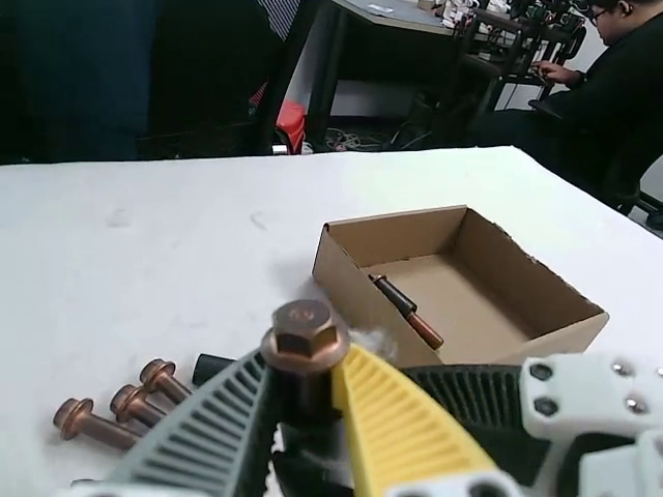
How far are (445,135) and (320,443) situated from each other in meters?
2.37

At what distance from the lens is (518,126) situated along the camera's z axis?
5.434 feet

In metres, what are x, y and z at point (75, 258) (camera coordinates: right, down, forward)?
(-0.234, 0.006, 0.428)

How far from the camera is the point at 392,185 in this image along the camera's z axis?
2.293 ft

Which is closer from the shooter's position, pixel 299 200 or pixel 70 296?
pixel 70 296

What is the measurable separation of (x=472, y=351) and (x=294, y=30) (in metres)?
0.64

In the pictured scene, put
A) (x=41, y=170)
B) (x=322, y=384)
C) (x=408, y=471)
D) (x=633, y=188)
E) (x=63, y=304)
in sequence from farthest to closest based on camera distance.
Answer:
(x=633, y=188) > (x=41, y=170) > (x=63, y=304) > (x=322, y=384) > (x=408, y=471)

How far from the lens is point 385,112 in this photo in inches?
101.48

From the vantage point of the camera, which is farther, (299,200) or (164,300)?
(299,200)

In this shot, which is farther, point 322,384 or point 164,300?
point 164,300

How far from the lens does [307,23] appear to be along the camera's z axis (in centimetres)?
81.7

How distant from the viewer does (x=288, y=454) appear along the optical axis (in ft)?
0.42

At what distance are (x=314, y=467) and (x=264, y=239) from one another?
38.8 cm

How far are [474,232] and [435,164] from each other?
31.0 centimetres

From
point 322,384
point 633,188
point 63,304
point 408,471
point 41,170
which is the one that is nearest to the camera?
point 408,471

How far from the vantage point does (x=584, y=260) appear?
2.146 ft

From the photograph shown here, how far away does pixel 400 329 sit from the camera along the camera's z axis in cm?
36.3

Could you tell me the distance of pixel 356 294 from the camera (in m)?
0.41

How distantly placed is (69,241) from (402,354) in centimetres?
32.6

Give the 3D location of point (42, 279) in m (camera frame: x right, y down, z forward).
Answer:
(-0.247, 0.023, 0.400)

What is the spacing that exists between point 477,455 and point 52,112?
681 mm

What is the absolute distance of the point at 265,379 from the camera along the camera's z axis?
0.352 feet

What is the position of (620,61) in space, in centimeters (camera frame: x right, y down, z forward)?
(87.8, -58.0, 142.7)
